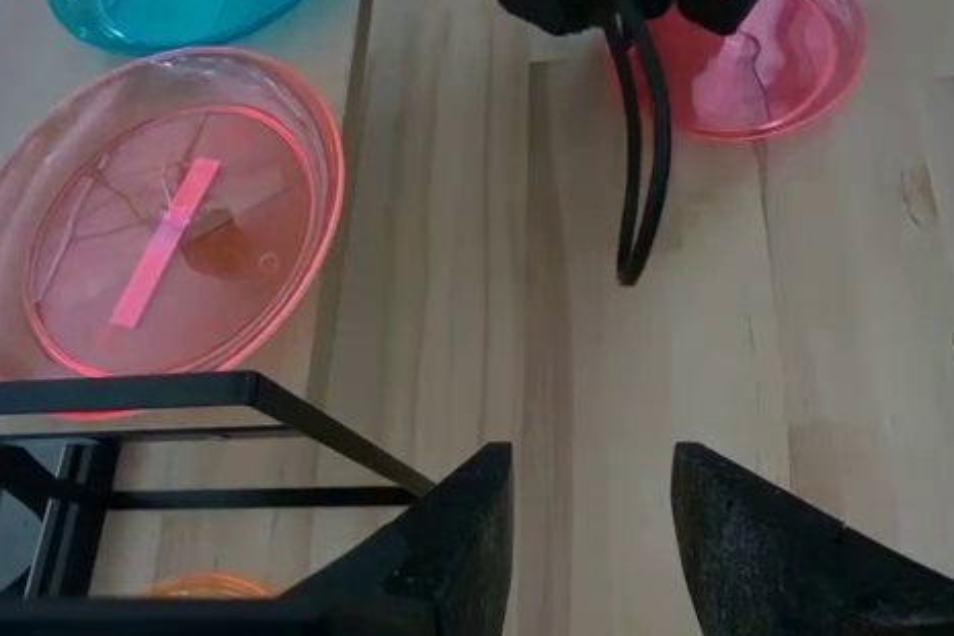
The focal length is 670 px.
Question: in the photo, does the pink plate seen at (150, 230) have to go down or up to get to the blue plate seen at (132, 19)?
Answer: Up.

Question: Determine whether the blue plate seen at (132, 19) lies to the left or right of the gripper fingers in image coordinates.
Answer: Left.

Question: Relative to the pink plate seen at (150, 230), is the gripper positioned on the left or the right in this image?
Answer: Right.

